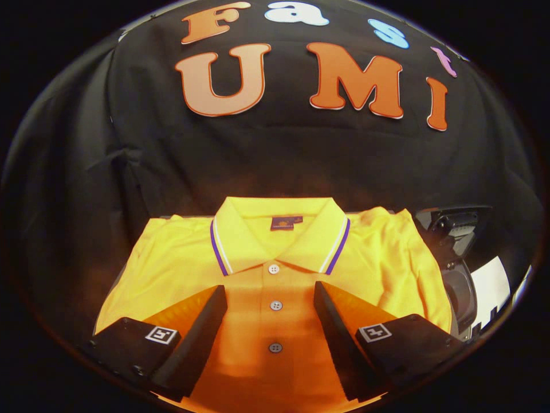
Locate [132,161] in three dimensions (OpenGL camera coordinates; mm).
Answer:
(-550, 204, -530)

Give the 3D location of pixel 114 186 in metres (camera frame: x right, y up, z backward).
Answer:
(-0.579, 0.087, -0.472)

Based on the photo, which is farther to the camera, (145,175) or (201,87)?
(145,175)

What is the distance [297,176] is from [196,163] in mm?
388

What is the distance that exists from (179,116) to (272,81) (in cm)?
36.2

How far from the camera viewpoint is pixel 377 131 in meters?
0.567

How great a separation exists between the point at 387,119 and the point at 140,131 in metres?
0.953

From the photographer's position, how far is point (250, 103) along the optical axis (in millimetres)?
519

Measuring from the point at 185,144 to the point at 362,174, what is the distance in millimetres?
700

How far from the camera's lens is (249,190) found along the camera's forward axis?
0.712 meters

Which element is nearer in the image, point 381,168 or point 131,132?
point 131,132

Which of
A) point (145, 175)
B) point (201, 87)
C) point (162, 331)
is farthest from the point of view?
point (145, 175)

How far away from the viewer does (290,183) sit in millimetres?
694

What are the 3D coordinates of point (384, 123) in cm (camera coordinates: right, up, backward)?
(42.3, 36.7, -54.5)

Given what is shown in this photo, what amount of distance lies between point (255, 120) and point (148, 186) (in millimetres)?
517

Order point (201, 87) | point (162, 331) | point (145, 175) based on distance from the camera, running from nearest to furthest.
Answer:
1. point (162, 331)
2. point (201, 87)
3. point (145, 175)

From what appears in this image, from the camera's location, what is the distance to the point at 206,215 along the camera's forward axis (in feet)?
2.569

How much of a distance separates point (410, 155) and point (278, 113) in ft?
1.949

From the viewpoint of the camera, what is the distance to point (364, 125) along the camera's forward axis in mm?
557

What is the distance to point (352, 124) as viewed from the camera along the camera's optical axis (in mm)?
557

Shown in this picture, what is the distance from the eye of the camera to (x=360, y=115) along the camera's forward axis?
21.07 inches

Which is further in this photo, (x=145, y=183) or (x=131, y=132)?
(x=145, y=183)

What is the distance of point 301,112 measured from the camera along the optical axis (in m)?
0.541
